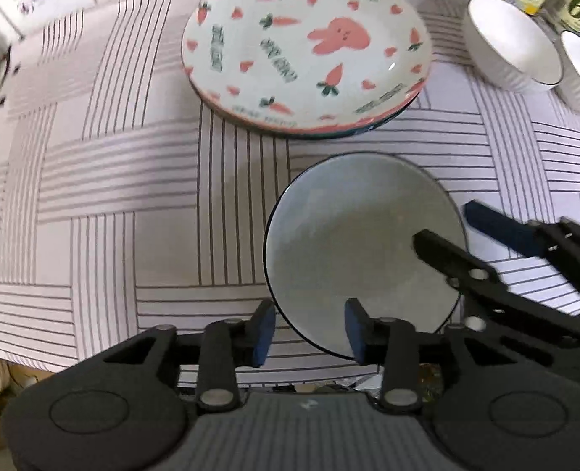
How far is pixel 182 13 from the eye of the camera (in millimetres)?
262

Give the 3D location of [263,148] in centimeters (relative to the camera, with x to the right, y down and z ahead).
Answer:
(-2.1, -6.8, 23.6)

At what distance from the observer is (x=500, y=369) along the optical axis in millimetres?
60

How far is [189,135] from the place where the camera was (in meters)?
0.240

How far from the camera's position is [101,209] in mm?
238

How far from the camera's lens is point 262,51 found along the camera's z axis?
22.4 centimetres

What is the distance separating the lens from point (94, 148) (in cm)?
24.7

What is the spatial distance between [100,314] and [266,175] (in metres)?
0.190

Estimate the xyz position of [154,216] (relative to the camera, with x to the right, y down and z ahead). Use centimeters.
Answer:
(-10.9, -1.6, 23.2)

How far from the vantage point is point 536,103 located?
0.791 ft

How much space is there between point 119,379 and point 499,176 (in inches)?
11.95

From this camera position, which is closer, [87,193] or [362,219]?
[362,219]

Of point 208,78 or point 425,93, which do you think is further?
point 425,93

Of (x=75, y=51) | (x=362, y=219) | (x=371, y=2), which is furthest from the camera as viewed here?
(x=75, y=51)

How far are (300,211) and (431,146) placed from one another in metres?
0.143

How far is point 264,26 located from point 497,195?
0.255 meters

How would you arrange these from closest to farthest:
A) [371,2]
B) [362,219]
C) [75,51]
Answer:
[362,219] < [371,2] < [75,51]

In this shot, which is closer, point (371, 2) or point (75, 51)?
point (371, 2)

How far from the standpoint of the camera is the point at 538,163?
0.233m

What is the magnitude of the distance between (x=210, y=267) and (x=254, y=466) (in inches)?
7.61

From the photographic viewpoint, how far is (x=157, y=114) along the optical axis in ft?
0.805

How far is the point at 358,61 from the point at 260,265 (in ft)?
0.599

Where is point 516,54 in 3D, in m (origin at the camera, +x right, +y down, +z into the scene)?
(0.250, -0.207, 0.232)
